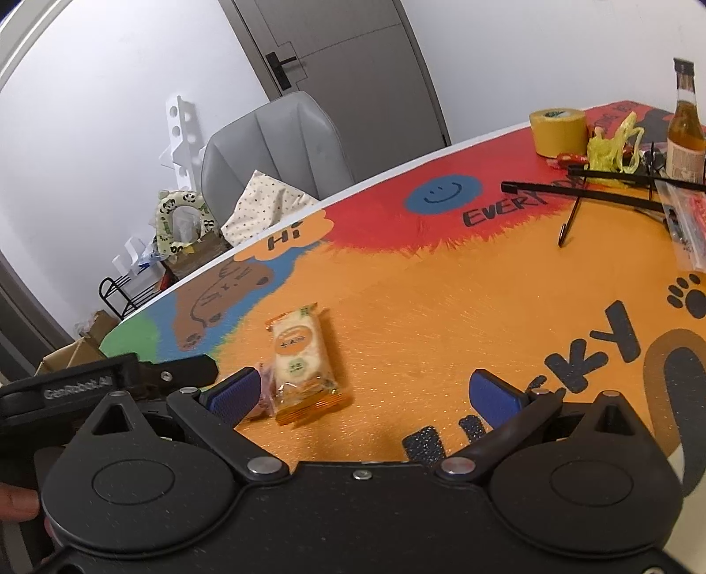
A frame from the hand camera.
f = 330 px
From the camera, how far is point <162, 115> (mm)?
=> 1420 millimetres
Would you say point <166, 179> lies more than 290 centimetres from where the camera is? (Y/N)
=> N
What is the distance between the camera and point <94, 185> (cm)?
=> 151.6 centimetres
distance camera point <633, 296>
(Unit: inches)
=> 7.0 inches
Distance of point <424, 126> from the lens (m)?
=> 1.777 metres
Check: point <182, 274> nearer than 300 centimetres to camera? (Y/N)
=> Y
